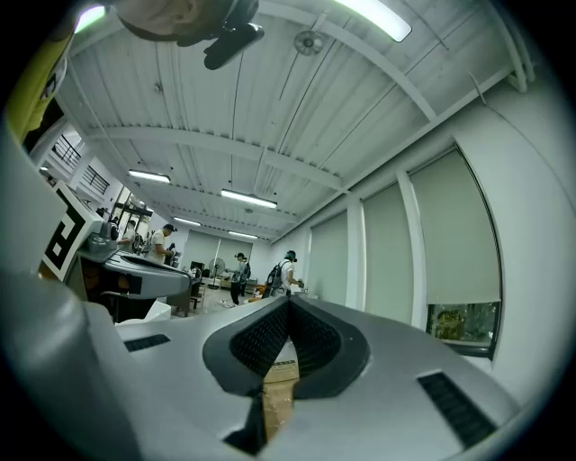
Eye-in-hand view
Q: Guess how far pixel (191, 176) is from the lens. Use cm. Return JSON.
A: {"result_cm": 255.3}
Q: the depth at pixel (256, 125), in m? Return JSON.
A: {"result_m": 1.501}
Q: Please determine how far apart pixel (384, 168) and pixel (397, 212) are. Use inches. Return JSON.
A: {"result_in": 26.5}
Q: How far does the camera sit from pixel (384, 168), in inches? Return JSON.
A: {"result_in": 64.5}
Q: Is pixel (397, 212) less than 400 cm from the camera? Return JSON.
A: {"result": true}
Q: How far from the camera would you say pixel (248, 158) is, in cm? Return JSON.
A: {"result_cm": 180.0}
